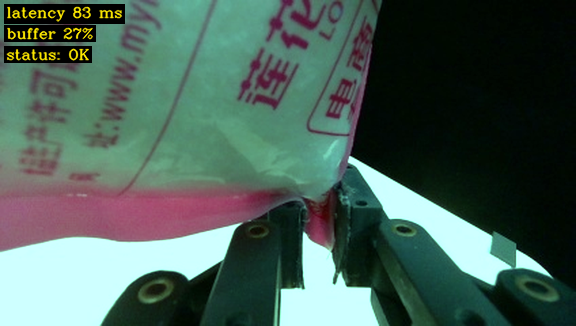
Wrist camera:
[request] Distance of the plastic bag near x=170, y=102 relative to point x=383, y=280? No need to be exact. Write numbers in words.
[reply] six centimetres
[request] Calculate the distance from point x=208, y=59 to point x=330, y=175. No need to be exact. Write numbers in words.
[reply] five centimetres
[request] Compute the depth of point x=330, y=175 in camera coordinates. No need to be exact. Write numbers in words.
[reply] eight centimetres
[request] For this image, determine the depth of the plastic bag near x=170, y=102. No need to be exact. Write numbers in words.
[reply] five centimetres
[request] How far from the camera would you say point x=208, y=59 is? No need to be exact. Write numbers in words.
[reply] five centimetres
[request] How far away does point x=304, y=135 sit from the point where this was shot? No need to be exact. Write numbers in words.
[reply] seven centimetres
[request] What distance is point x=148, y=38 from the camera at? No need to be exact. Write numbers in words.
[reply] four centimetres
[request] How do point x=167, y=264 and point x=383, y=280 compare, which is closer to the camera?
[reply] point x=383, y=280
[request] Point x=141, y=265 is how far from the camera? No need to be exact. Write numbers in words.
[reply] sixteen centimetres
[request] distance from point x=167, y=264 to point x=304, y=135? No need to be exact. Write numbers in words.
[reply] thirteen centimetres
